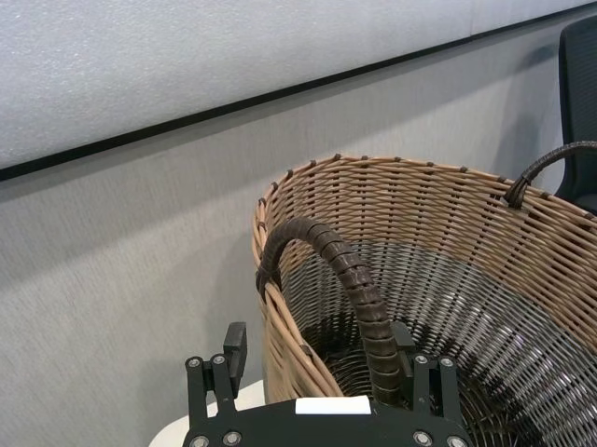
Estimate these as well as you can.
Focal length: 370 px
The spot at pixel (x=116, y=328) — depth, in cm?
52.3 cm
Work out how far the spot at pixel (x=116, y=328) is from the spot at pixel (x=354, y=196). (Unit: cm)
38.5 cm
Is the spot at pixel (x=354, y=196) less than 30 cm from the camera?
No
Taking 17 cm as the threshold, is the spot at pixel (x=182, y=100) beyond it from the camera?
Yes
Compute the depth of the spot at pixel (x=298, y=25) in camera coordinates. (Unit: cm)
48.2 cm
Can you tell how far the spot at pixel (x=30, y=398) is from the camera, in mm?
493 mm
